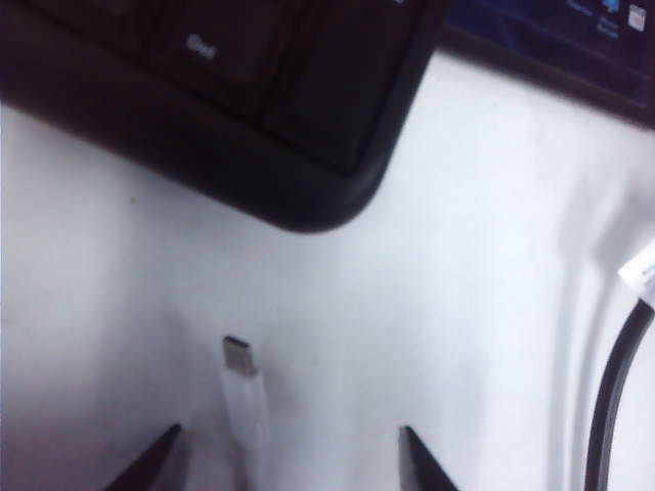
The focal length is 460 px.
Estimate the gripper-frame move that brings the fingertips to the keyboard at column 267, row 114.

Left by 0.2 centimeters, up by 6.1 centimeters, forward by 1.2 centimeters

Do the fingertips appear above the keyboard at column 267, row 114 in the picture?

No

